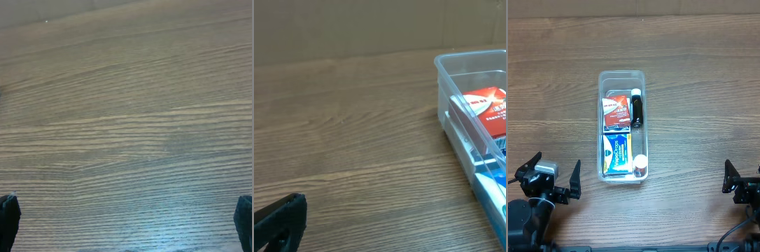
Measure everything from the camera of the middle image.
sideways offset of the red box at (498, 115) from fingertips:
9.6cm right
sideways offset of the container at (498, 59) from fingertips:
12.8cm right
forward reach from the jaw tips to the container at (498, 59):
28.9cm
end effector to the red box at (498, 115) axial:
17.0cm
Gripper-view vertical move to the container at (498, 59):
up
